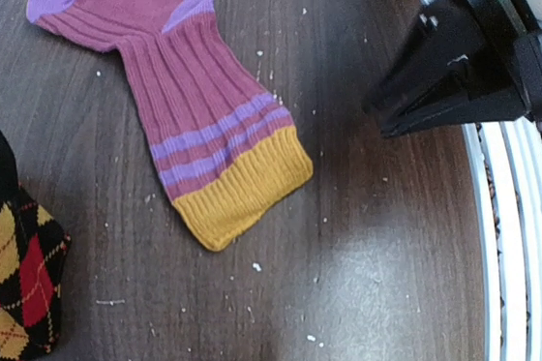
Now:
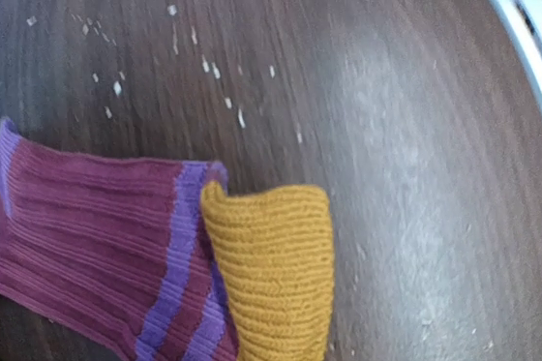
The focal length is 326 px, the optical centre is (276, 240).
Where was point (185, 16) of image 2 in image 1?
[267, 61]
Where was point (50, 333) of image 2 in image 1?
[102, 234]
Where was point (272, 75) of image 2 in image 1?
[313, 114]
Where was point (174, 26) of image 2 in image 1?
[259, 64]
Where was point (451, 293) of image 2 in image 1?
[394, 267]
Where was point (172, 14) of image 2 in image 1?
[259, 56]
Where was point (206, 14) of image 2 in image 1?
[281, 64]
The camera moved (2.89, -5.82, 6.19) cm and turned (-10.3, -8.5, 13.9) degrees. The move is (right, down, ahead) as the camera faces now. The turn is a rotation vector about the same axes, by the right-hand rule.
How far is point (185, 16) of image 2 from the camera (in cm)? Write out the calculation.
In image 1: (267, 61)
Lens distortion: too large to triangulate
Depth ≈ 11.9 cm
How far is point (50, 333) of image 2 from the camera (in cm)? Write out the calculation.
In image 1: (102, 234)
Lens distortion: too large to triangulate
Depth ≈ 12.6 cm
